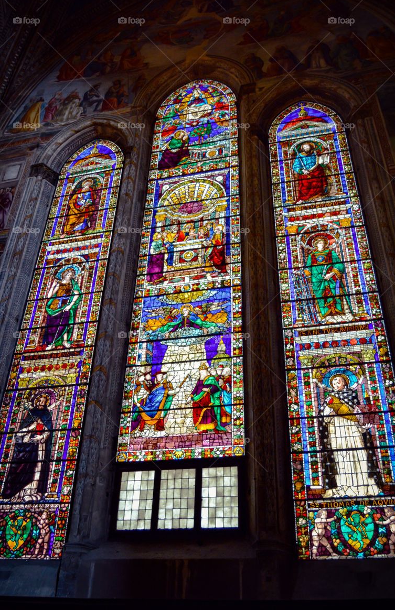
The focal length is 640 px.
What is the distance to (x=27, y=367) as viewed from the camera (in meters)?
10.4

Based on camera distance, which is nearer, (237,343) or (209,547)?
(209,547)

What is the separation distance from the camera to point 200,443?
28.7ft

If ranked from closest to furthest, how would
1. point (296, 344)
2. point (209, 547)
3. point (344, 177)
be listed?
point (209, 547), point (296, 344), point (344, 177)

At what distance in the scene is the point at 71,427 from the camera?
945 centimetres

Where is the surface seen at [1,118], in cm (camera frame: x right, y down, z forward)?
(-457, -435, 1484)

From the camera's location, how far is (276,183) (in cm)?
1163

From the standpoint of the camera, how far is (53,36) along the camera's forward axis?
15.8 meters

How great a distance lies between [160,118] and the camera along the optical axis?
13.7 metres

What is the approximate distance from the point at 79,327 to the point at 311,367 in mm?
3892

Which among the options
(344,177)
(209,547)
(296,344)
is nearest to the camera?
(209,547)

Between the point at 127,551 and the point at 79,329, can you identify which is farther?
the point at 79,329

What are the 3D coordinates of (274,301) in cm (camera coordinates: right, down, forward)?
(118, -5, 985)

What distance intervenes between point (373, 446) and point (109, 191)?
7.30 m

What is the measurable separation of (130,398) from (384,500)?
3862 millimetres

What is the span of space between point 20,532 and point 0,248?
549 cm

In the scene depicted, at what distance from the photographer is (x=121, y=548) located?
8220 mm

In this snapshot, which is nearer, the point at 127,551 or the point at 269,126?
the point at 127,551

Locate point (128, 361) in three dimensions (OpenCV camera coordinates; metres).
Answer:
(-1.08, 0.89, 9.96)

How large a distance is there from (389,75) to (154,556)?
972 centimetres

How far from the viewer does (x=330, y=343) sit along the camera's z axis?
30.3 ft

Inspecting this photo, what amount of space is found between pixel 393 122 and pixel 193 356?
573cm

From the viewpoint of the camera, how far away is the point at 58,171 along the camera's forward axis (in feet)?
44.4
